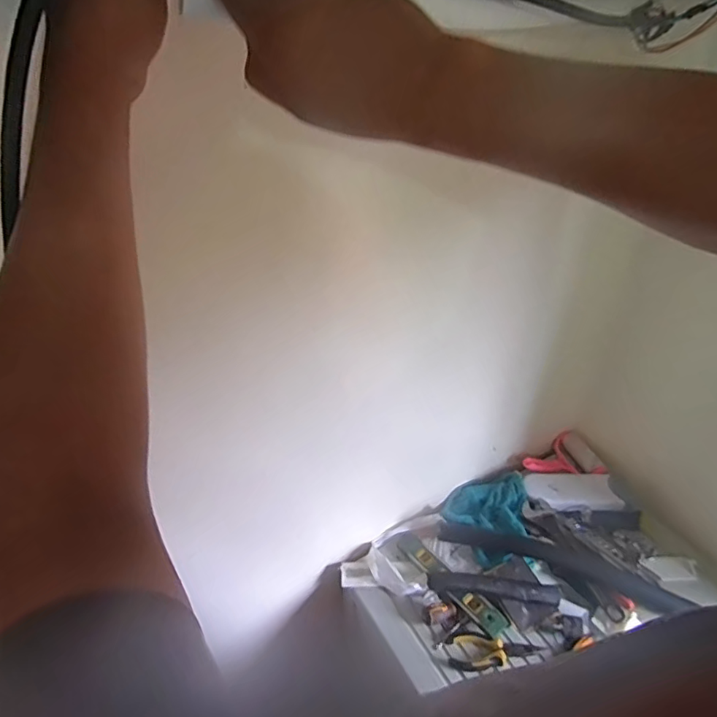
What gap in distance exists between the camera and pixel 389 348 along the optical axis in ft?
3.394

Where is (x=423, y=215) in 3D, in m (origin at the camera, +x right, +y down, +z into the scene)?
(0.118, -0.262, 0.940)

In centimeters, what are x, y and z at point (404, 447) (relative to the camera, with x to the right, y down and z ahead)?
(9.3, 18.3, 104.9)

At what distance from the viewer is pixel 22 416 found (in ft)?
0.867

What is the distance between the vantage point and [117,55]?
285mm

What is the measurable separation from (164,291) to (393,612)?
2.169 ft

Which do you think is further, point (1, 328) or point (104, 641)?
point (1, 328)

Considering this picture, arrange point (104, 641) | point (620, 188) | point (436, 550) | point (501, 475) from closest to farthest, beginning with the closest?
1. point (104, 641)
2. point (620, 188)
3. point (436, 550)
4. point (501, 475)

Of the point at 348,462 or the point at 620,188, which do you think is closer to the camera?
the point at 620,188

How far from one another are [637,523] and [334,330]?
2.309ft

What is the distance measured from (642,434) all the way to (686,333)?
0.777ft

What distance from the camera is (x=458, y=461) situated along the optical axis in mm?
1055

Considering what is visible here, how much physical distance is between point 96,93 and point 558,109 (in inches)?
10.34

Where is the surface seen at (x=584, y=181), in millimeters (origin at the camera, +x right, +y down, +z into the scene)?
(140, -109, 317)

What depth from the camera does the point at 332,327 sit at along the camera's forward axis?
1.011 metres

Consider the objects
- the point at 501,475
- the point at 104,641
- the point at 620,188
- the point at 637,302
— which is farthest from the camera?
the point at 501,475

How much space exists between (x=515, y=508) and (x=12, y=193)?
95.8 cm

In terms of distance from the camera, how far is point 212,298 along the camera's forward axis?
915mm

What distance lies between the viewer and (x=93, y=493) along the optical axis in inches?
10.80

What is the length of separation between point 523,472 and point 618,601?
0.301m

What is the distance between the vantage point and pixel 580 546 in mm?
950

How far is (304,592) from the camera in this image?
905 mm
